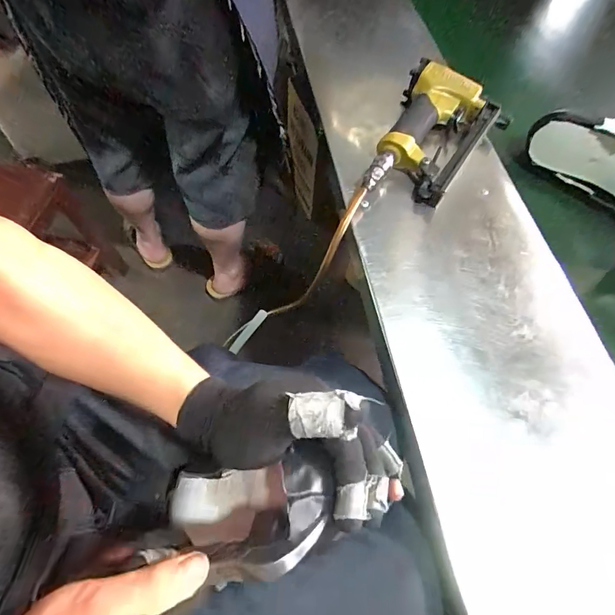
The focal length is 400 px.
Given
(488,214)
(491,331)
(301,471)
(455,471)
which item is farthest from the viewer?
(488,214)

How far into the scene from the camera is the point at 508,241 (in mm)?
472

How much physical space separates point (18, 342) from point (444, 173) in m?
0.458

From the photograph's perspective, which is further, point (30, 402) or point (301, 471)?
point (30, 402)

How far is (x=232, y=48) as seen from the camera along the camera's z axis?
56.5 centimetres

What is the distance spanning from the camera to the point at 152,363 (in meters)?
0.290

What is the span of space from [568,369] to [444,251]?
0.566ft

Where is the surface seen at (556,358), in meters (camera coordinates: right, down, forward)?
(0.247, 0.051, 0.400)

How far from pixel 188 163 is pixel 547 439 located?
2.415 feet

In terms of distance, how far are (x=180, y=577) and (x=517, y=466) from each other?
11.68 inches

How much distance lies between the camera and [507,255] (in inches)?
18.09

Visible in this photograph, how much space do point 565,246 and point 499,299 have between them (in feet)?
0.687

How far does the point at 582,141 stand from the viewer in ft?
1.687

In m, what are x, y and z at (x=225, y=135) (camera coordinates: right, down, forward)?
(-0.147, -0.310, 0.725)

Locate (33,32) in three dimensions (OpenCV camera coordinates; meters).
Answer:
(-0.407, -0.408, 0.597)

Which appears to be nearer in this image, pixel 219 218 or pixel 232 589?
pixel 232 589

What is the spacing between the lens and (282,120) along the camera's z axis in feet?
2.290

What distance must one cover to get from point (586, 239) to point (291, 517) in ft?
1.776

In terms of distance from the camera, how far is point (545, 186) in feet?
1.849

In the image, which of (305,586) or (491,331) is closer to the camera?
(305,586)

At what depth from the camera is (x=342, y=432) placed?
0.231m

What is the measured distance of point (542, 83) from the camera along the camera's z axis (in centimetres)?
91.7

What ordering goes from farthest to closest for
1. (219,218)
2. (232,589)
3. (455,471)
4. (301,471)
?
(219,218)
(455,471)
(232,589)
(301,471)
